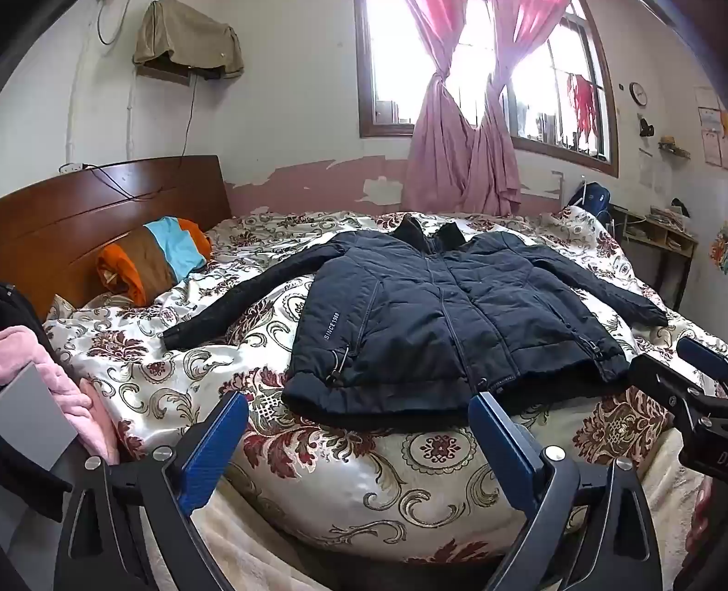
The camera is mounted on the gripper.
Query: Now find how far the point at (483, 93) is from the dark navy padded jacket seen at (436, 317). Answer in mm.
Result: 1587
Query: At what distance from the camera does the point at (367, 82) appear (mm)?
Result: 1261
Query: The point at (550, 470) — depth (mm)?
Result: 57
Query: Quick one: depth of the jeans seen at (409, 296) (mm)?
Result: No jeans in this image
